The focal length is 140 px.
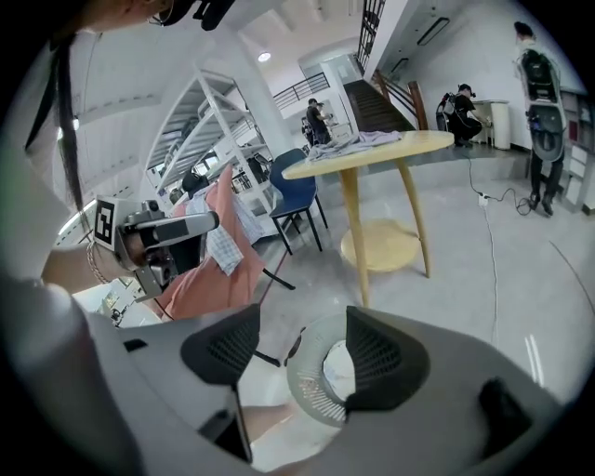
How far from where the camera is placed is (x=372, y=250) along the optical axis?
60.9cm

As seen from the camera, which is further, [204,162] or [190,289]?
[204,162]

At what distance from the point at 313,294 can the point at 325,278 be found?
14.4 centimetres

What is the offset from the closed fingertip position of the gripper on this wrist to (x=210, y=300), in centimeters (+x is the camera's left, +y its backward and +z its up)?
(33.0, -33.8, -18.7)

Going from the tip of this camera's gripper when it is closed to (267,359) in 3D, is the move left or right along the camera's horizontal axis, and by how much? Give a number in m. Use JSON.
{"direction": "left", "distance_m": 0.167}

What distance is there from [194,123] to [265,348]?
6.962ft

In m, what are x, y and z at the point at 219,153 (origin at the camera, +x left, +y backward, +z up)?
(3.720, -5.370, 3.825)

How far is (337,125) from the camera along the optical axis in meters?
2.694

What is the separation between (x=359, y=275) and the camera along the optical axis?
54.7 cm

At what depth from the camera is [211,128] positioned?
3.710ft

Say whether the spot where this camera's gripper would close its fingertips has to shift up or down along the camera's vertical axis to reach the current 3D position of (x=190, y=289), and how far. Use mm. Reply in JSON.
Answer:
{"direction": "down", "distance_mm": 122}

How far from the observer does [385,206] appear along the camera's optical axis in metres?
1.370

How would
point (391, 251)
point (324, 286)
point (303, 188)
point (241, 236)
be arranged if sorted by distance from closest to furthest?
point (391, 251), point (241, 236), point (324, 286), point (303, 188)

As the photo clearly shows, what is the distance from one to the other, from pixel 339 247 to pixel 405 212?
0.763 meters

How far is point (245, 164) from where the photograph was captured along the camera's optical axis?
112.7 cm

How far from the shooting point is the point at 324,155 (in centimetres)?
35.6

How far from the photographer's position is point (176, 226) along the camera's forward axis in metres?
0.139

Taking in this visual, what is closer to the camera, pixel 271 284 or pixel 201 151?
pixel 271 284

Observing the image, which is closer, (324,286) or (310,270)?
(324,286)

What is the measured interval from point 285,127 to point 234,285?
5.493ft

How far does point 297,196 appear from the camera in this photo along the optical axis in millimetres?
1312

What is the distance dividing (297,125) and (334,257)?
7.166 m

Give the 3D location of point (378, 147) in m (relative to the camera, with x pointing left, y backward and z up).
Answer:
(-0.171, -0.252, 0.196)

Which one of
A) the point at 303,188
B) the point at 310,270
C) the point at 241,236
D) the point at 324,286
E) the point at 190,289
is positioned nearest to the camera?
the point at 190,289

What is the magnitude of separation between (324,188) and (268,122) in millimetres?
1015

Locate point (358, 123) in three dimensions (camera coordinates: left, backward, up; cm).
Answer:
(-123.4, -238.4, 243.5)

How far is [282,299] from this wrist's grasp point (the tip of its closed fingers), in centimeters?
93.6
